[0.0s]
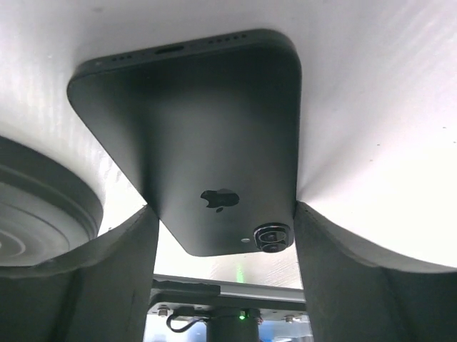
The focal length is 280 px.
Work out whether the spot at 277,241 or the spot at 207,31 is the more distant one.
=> The spot at 277,241
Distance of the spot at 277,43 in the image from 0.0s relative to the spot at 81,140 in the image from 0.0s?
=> Roughly 8.0 cm
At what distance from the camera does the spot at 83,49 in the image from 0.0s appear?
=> Roughly 7.7 cm
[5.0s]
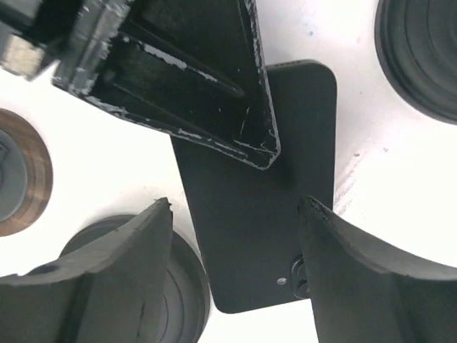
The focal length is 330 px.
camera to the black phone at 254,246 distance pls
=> Roughly 16.7 cm
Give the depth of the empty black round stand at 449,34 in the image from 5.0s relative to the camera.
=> Roughly 16.3 cm
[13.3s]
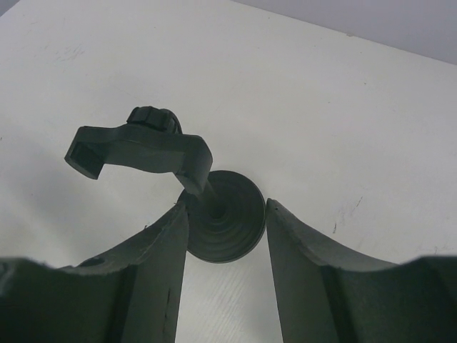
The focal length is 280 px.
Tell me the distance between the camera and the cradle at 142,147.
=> Roughly 14.5 cm
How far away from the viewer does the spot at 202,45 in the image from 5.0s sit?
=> Roughly 10.7 cm
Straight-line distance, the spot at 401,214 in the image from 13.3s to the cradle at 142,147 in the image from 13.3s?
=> Roughly 29.0 cm
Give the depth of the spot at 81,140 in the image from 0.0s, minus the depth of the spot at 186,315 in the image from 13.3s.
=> -19.3 cm
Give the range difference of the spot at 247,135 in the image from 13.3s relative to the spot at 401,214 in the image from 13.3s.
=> Roughly 7.4 cm
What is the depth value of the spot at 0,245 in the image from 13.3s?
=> Roughly 37.4 cm
